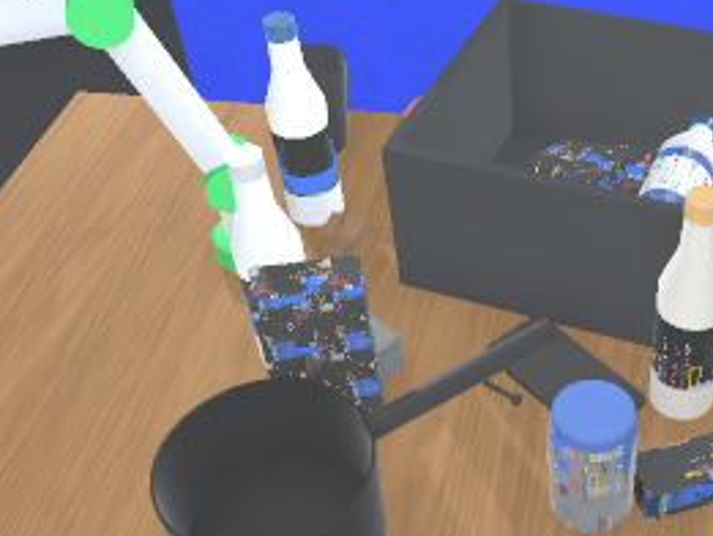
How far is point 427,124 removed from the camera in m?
1.04

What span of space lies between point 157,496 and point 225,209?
1.122 feet

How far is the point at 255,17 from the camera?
1.68 m

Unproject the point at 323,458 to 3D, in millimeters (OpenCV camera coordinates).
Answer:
(-27, 166, 947)

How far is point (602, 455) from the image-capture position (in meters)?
0.78

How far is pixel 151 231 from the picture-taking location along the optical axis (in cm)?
121.9

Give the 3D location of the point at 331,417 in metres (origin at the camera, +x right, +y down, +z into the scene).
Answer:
(-0.019, 0.125, 0.906)

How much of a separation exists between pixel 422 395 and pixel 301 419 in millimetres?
124

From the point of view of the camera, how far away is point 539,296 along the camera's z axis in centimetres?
102.1

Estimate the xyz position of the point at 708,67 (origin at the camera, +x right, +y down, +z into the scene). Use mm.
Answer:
(370, -213, 1096)

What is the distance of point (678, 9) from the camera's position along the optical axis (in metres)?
1.47

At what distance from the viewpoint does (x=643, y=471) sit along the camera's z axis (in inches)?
33.35

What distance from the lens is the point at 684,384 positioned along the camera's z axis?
0.89 m

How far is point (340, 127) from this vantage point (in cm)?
126.5
